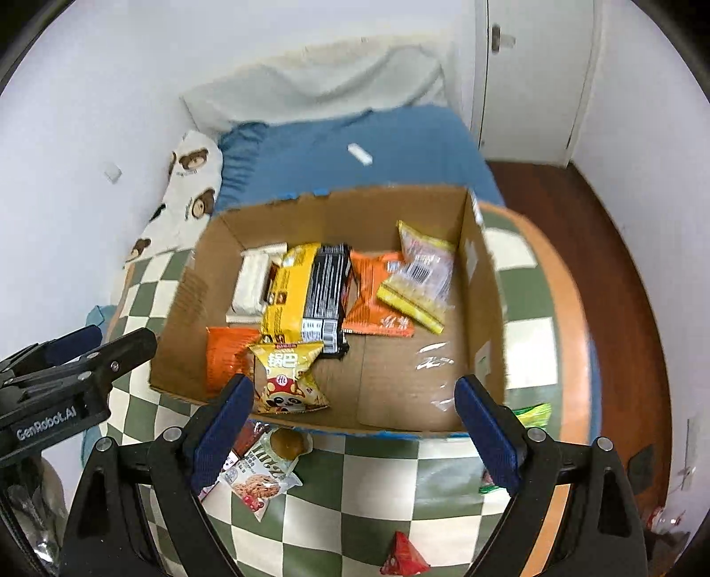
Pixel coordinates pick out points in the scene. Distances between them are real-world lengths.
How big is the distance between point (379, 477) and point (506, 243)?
0.35m

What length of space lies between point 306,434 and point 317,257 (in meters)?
0.23

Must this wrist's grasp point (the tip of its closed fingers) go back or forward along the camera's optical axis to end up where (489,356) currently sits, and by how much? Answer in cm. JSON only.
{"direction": "forward", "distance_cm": 8.3}

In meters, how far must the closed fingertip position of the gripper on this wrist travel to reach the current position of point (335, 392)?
0.18

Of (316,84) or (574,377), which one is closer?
(574,377)

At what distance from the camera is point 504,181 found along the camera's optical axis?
1.53 m

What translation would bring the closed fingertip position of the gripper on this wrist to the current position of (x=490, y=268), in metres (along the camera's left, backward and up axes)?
(-0.121, -0.093, 0.066)

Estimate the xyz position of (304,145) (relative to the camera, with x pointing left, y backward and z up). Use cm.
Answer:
(25.7, -122.0, 79.9)

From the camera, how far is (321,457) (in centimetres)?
27.7

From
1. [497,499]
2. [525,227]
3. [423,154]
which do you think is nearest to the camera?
[497,499]

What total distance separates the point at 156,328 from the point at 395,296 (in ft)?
1.30

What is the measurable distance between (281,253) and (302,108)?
1.40 m

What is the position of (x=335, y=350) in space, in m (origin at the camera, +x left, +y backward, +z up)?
(0.022, -0.308, -0.056)

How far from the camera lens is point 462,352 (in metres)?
0.28

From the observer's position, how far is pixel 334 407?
0.29m

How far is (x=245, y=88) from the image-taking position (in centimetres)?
115.5

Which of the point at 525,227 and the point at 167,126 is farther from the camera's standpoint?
the point at 167,126

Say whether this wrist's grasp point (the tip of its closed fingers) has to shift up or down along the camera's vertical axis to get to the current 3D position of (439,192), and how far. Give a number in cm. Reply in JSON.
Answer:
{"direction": "up", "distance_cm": 16.6}

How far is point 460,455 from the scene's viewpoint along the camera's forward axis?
251 mm

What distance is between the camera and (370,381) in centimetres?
29.5

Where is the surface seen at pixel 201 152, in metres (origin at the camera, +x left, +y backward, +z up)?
(0.843, -1.164, 0.822)

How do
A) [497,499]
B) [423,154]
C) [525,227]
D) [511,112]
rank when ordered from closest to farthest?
[497,499]
[525,227]
[423,154]
[511,112]

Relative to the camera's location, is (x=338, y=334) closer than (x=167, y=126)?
Yes

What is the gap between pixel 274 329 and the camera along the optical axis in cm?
33.4

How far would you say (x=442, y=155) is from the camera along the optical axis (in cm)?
99.3

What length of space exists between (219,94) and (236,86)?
126mm

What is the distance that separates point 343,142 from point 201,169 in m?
0.76
